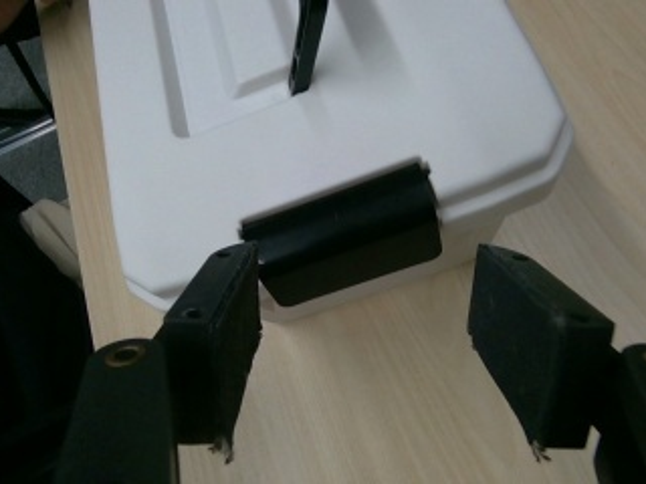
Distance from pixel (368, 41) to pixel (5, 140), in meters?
I get 1.49 m.
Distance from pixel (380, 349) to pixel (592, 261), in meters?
I get 0.14 m.
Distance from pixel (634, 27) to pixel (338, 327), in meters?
I get 0.30 m.
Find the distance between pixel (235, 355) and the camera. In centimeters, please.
That's 8 cm.
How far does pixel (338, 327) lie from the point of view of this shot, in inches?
Looks like 11 in.
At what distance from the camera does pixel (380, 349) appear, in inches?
About 11 in from the camera.
